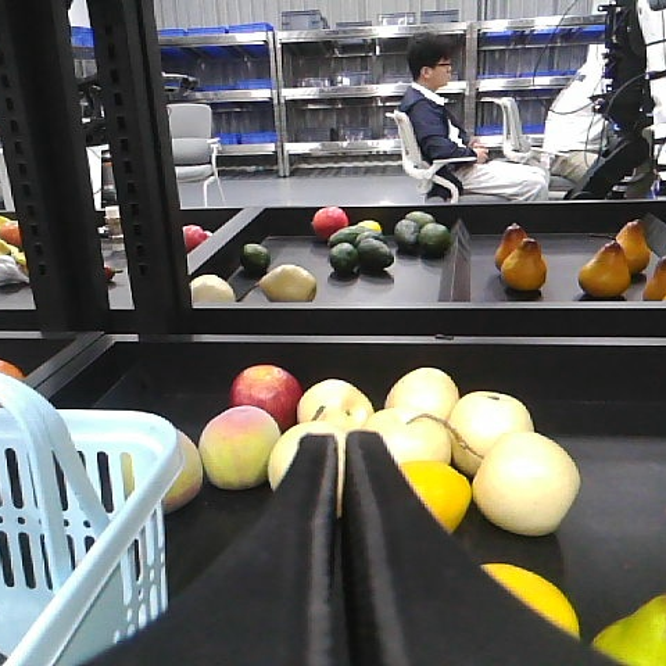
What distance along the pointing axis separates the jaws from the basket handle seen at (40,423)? ~155 millimeters
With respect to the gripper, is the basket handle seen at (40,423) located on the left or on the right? left
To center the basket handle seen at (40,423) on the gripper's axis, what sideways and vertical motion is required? left by 123 millimeters; down by 77 millimeters
